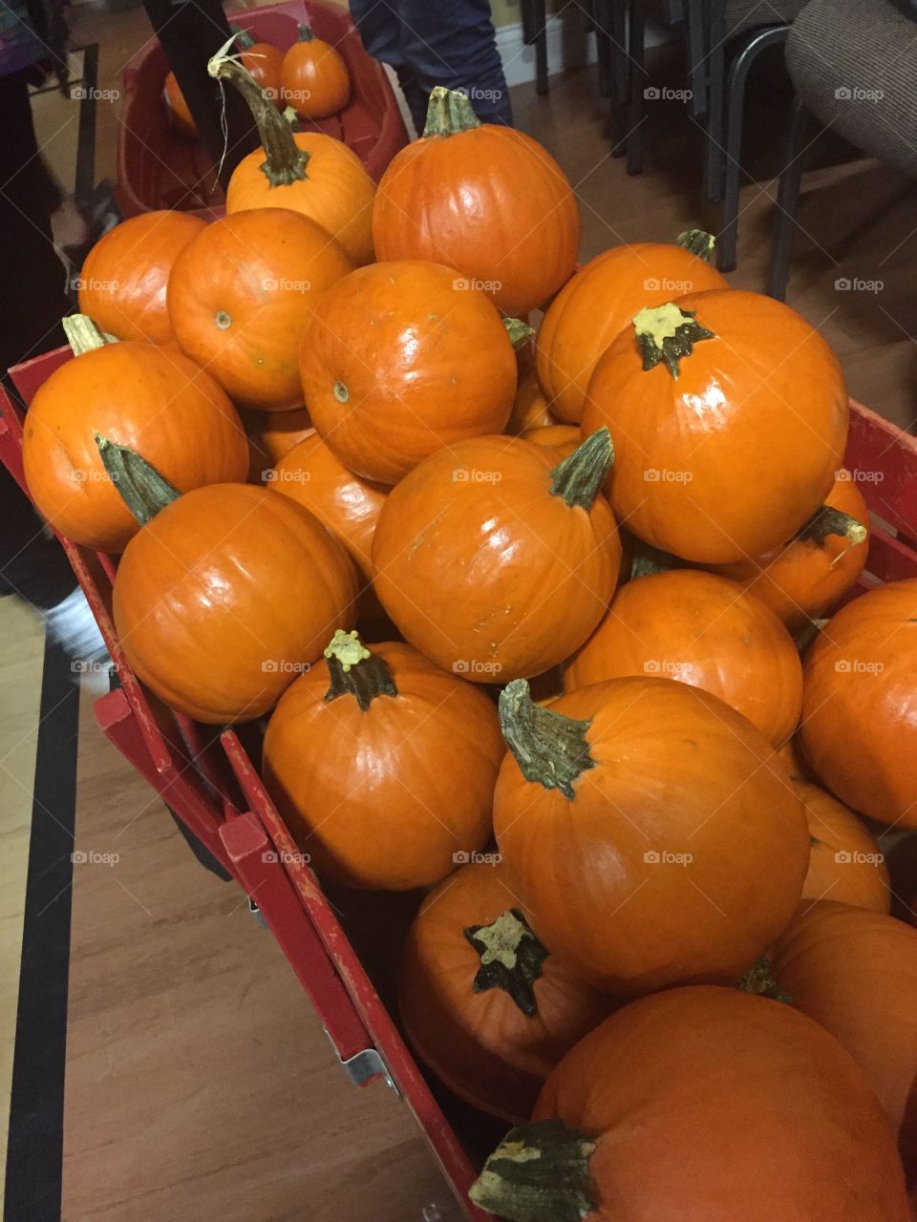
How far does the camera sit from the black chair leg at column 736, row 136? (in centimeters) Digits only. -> 144.9
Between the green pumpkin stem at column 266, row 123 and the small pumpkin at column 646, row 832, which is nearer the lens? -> small pumpkin
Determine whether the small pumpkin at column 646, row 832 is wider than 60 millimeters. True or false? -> True
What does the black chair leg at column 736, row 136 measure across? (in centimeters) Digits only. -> 1.9
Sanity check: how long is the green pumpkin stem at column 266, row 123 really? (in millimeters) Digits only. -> 112
